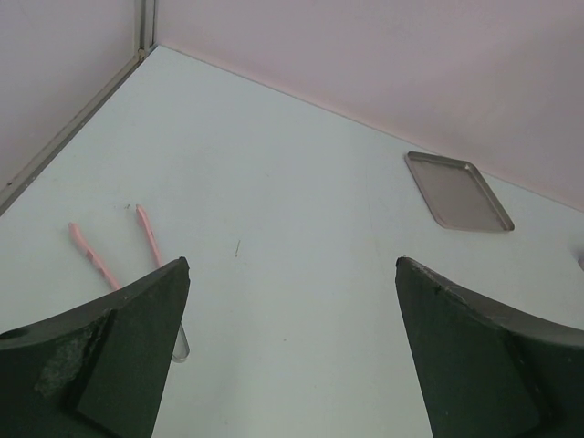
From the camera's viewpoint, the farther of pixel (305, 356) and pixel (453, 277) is pixel (453, 277).
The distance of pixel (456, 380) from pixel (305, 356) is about twelve inches.
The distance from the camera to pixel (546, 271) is twenty-five inches.
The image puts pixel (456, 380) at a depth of four inches.
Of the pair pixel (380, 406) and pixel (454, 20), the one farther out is pixel (454, 20).
